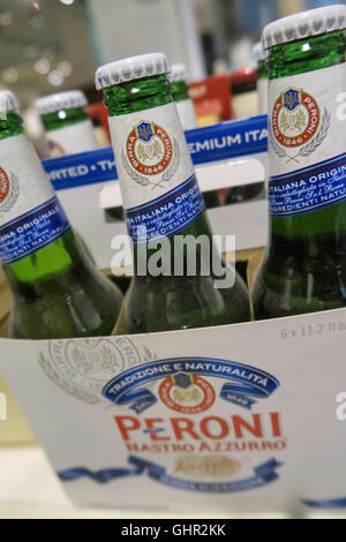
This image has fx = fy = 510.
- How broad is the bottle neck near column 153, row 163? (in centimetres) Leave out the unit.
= 2.9
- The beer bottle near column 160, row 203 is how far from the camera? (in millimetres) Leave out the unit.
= 210
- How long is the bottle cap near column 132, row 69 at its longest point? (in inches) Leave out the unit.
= 1.2
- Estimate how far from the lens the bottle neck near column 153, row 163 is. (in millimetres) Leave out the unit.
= 206
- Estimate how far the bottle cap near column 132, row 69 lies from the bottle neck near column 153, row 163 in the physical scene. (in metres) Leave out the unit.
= 0.036
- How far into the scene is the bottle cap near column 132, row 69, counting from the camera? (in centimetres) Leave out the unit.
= 19.7
